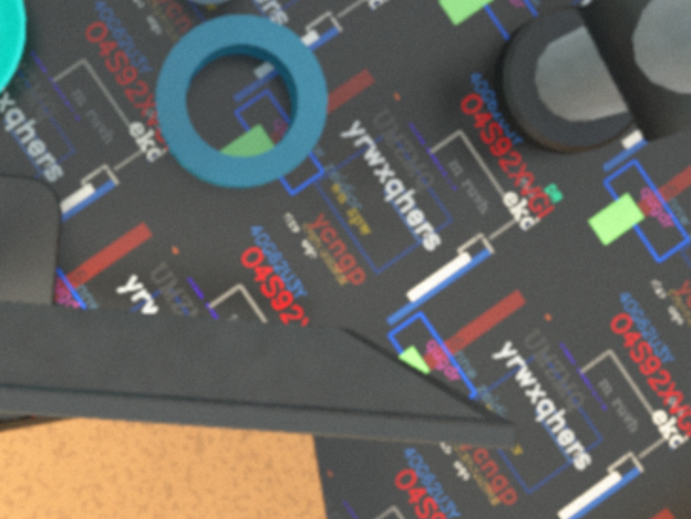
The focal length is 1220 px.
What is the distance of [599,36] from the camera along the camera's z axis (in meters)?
0.68

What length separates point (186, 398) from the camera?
39.2 cm

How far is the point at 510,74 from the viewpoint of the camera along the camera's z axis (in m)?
0.85

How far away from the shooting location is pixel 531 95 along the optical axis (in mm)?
850

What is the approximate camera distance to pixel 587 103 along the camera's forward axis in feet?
2.57

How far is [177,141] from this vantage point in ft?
2.63

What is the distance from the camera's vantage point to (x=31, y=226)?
0.83 m
